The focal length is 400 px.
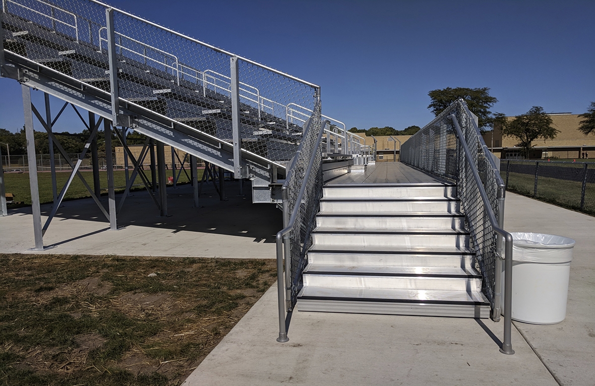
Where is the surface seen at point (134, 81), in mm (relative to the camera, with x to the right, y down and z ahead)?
(-3070, -2103, 7617)

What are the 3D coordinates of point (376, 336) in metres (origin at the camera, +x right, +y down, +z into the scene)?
(0.69, 1.27, 3.57)

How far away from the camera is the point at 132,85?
7.28 meters

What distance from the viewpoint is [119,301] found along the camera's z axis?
4812mm

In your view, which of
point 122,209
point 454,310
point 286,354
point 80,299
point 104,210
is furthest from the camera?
point 122,209

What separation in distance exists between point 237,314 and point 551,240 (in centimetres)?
336

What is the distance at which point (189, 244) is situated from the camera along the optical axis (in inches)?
314

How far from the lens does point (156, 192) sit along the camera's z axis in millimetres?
18453

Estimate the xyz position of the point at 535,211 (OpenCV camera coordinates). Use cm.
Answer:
(670, 52, 1139)

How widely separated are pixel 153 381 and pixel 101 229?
7783 millimetres

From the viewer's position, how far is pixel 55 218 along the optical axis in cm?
1155

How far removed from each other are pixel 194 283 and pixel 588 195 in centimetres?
1423

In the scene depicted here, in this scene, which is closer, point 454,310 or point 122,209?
point 454,310

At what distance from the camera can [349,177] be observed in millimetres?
8570

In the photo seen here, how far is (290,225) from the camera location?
379 centimetres

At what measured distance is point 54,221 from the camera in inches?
434

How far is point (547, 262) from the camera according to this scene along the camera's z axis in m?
3.69

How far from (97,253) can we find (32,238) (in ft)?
8.52

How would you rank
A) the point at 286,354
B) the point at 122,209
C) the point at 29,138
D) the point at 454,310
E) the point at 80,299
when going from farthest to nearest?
1. the point at 122,209
2. the point at 29,138
3. the point at 80,299
4. the point at 454,310
5. the point at 286,354

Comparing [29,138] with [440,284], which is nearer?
[440,284]

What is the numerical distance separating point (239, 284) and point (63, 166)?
176 feet

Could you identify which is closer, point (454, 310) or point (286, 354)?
point (286, 354)

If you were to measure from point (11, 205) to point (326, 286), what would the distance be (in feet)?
47.8
